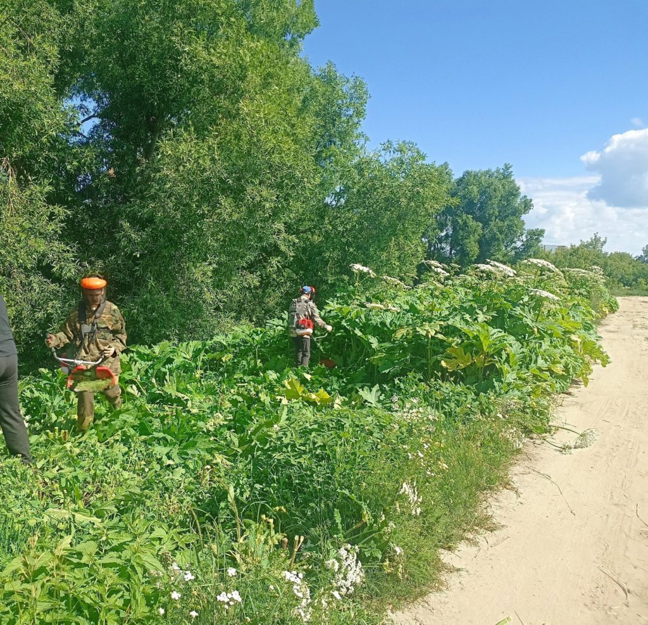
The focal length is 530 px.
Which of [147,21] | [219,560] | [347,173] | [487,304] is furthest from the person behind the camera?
[347,173]

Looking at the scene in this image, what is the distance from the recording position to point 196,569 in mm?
2889

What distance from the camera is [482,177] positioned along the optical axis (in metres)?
58.3

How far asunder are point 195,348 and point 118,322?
2.19 metres

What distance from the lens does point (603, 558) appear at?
3.78 meters

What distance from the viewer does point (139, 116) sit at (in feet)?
55.1

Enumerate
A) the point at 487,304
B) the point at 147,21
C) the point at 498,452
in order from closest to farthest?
the point at 498,452, the point at 487,304, the point at 147,21

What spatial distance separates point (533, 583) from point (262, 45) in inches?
678

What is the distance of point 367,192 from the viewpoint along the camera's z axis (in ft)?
75.8

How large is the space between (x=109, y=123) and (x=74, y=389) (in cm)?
1405

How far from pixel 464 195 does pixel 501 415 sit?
55594 millimetres

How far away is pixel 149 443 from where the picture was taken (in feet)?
17.2

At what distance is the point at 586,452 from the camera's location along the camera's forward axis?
5.64 metres

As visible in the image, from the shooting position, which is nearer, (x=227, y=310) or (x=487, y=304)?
(x=487, y=304)

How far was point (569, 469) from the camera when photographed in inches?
205

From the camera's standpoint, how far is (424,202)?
22484 millimetres

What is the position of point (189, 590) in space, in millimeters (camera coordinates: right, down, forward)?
(-687, 1421, 2727)

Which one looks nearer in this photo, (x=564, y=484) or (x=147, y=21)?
(x=564, y=484)

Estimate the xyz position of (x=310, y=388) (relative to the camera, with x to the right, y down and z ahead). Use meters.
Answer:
(-0.20, 1.11, 7.74)

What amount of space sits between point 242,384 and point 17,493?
13.3ft

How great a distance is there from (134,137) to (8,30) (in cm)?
509

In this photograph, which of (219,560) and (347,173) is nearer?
(219,560)

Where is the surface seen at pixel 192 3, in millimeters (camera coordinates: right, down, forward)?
(-3741, -8806, 15203)
